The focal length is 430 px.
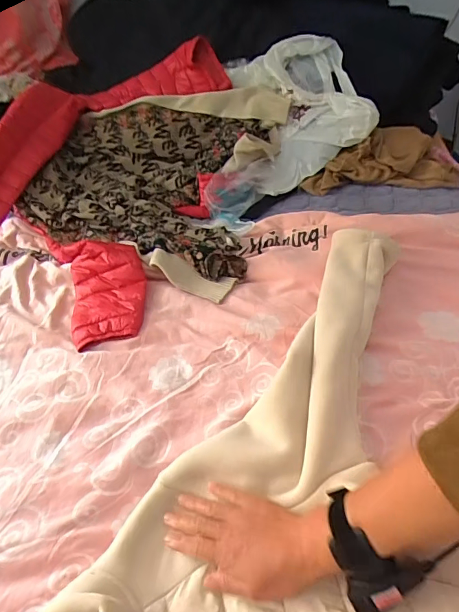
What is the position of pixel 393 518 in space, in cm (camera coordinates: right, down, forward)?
(13.7, 17.7, 36.0)

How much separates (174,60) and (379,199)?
21.92 inches

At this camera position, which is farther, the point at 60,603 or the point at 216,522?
the point at 216,522

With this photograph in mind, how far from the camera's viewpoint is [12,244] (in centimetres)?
92.6

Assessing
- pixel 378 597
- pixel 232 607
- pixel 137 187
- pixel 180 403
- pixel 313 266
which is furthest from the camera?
pixel 137 187

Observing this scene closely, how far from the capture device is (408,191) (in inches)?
38.47

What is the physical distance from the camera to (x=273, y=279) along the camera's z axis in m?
0.77

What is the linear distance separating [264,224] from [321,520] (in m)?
0.59

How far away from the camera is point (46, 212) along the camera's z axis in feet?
2.91

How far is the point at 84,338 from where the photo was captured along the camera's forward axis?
2.271 ft

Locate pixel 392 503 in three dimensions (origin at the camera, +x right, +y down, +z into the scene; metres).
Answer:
(0.139, 0.168, 0.369)

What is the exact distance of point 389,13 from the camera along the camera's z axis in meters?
1.06

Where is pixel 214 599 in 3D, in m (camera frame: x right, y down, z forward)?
(-0.016, 0.298, 0.437)

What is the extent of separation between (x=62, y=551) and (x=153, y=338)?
12.63 inches

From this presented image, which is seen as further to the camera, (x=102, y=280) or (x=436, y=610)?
(x=102, y=280)

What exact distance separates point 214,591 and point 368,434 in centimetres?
26.0

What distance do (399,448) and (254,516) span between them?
0.21m

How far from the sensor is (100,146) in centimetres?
100.3

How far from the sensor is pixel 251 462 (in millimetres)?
514

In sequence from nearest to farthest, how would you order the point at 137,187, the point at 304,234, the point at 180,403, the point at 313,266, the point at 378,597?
the point at 378,597 → the point at 180,403 → the point at 313,266 → the point at 304,234 → the point at 137,187

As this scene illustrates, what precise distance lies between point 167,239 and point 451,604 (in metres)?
0.66

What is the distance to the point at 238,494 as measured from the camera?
0.50 m

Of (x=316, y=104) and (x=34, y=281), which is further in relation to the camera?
(x=316, y=104)
